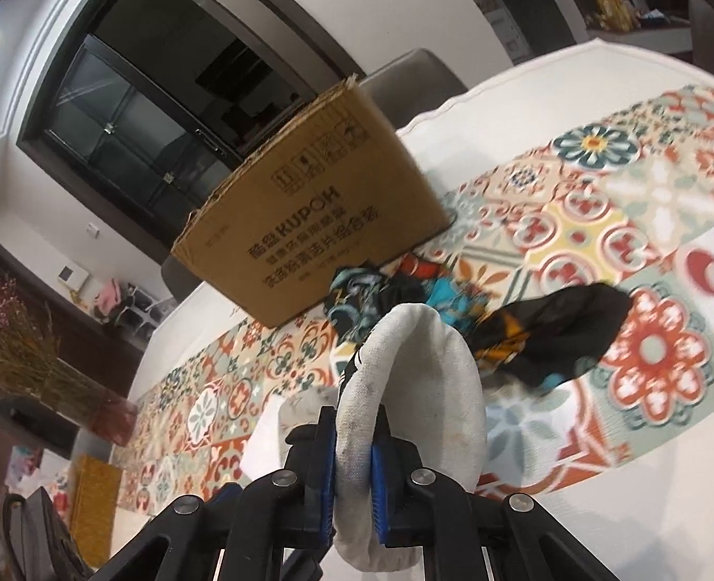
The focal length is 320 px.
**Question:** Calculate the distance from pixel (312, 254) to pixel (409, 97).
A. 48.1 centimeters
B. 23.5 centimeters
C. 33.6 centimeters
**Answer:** A.

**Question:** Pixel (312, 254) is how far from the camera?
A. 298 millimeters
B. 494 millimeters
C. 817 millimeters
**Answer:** A.

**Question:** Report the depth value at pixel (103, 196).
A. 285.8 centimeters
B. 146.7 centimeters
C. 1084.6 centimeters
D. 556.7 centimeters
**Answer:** B.

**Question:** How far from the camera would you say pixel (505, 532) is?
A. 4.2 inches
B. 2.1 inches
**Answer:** B.

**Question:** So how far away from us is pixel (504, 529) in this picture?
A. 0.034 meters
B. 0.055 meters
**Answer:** B.

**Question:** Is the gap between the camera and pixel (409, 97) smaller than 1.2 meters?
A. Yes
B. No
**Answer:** A.

